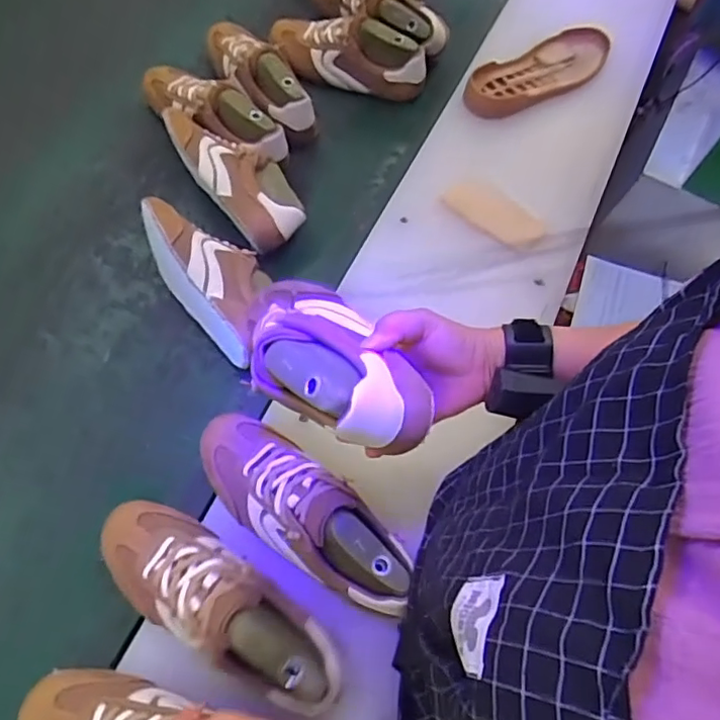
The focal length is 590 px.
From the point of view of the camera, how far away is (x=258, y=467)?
548mm

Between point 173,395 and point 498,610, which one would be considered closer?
point 498,610

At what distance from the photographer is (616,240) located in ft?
3.299

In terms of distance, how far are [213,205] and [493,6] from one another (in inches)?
24.32

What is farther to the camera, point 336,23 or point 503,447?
point 336,23

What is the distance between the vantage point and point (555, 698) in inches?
8.21

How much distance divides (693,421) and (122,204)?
77.9 cm

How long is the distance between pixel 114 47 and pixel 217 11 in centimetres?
25.3

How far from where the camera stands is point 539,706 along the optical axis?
212mm

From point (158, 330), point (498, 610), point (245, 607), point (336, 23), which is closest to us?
point (498, 610)

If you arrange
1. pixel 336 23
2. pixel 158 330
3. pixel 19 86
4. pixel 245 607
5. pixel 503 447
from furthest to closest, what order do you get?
pixel 19 86, pixel 336 23, pixel 158 330, pixel 245 607, pixel 503 447

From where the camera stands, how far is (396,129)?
2.870 feet

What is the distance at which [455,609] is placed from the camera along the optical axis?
283 mm

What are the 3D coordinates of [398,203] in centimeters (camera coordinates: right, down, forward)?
(5.1, -20.4, 76.9)

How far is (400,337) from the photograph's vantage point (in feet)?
1.416

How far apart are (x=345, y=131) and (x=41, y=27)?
34.38 inches

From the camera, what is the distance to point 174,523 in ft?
1.733

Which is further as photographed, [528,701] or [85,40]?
[85,40]

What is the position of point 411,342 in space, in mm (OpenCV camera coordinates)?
(38, -13, 442)

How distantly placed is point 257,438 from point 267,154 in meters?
0.418

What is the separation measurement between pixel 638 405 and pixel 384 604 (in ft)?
1.044

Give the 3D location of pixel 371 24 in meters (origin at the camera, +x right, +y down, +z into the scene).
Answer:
(0.017, -0.485, 0.854)

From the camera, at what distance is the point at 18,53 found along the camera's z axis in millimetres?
1294
